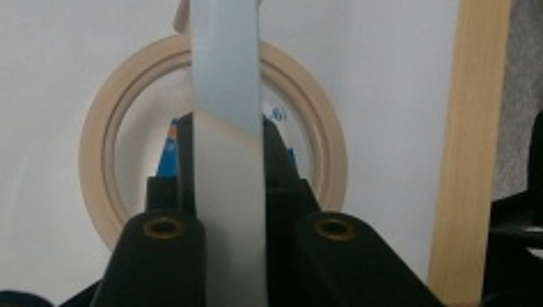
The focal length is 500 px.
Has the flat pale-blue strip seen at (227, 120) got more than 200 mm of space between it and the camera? No
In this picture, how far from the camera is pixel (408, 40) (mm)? Roughly 288 mm.
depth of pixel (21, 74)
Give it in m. Depth: 0.215 m.
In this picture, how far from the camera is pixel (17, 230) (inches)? The depth is 8.0 in.
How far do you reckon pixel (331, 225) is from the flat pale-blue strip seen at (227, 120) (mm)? Around 25 mm, point to point.
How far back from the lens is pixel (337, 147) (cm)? The depth is 15.7 cm.
